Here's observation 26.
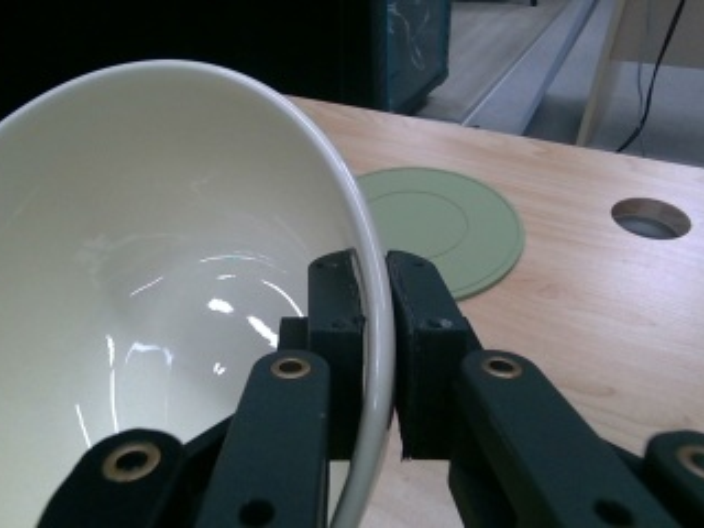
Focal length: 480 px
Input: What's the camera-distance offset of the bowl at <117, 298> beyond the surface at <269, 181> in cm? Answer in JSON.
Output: {"result_cm": 2.3}
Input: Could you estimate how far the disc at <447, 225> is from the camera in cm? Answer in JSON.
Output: {"result_cm": 35.3}
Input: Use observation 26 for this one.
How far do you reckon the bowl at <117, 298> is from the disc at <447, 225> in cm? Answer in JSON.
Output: {"result_cm": 24.0}
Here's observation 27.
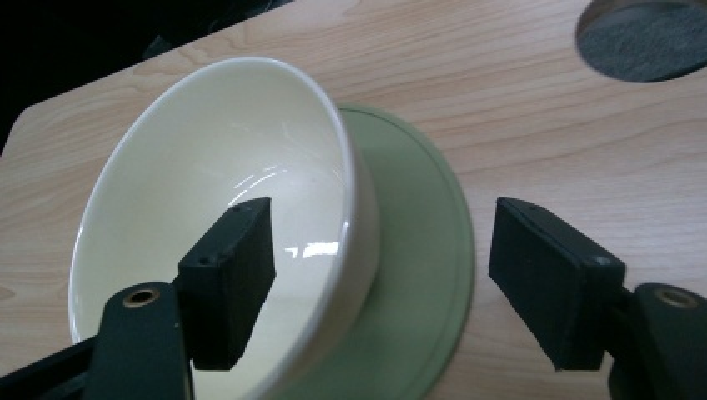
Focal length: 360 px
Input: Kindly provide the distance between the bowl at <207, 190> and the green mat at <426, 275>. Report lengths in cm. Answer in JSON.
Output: {"result_cm": 11.0}
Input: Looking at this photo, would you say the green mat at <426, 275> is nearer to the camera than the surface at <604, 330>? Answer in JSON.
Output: {"result": false}
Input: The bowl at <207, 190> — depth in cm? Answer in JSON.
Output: {"result_cm": 17.6}
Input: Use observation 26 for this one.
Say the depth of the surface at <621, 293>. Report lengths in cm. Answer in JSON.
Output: {"result_cm": 29.8}
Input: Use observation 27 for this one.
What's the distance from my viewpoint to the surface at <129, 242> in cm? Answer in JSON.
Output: {"result_cm": 15.4}
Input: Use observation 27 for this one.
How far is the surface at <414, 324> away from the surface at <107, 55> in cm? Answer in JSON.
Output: {"result_cm": 128.3}
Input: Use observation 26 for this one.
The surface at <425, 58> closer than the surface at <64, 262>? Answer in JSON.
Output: {"result": false}
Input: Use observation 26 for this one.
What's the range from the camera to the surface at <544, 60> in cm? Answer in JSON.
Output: {"result_cm": 214.3}
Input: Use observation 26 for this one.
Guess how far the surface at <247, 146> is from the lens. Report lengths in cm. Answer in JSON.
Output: {"result_cm": 14.8}
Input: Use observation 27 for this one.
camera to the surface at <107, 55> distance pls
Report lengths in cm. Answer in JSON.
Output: {"result_cm": 106.5}
